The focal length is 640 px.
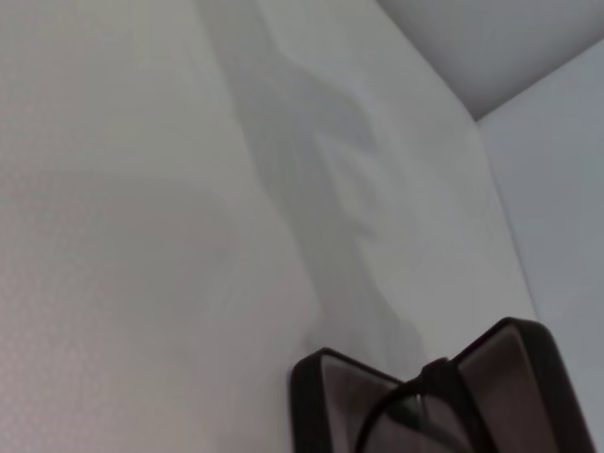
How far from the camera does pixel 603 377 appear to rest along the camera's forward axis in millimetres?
529

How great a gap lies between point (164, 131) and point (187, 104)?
0.093 feet

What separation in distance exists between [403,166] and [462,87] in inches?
8.44

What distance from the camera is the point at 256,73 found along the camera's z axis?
1.218ft

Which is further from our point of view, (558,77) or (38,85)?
(558,77)

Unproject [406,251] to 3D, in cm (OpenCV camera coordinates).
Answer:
(7.0, 1.7, 42.4)

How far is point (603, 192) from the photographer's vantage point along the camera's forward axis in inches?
22.61

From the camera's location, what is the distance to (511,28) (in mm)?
608

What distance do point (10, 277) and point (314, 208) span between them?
0.620 ft

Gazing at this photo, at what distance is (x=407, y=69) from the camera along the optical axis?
60.2 centimetres

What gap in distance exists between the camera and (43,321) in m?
0.189

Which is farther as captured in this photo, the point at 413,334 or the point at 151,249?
the point at 413,334

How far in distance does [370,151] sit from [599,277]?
0.842ft

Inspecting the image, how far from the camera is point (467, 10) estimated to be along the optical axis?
594 mm

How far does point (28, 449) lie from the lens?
0.552ft

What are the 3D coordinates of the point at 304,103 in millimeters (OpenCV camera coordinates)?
(1, -77, 403)

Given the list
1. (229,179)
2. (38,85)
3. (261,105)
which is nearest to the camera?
(38,85)
